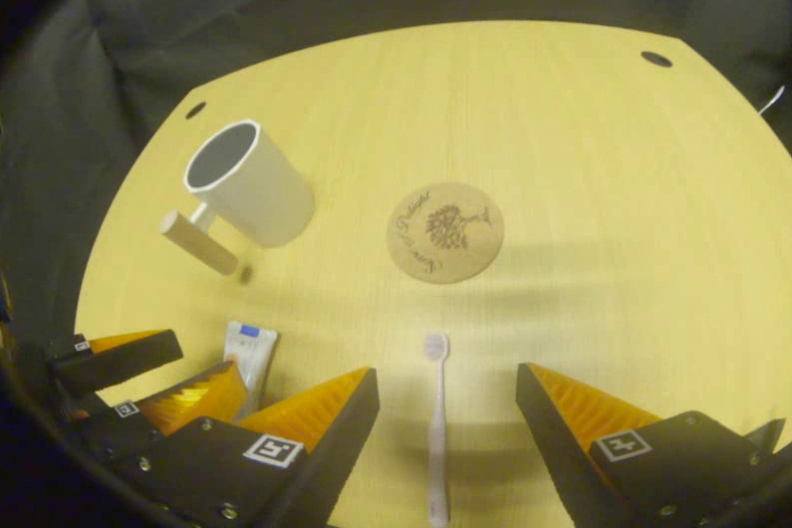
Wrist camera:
<question>How wide is the coaster, so I know how far to open the claw?</question>
<answer>9.2 cm</answer>
<question>closer to camera: the toothbrush at (x=435, y=341) or the coaster?</question>
<answer>The toothbrush</answer>
<question>How far away does the white cup sit from the point where this was shot?</question>
<answer>19.2 cm</answer>
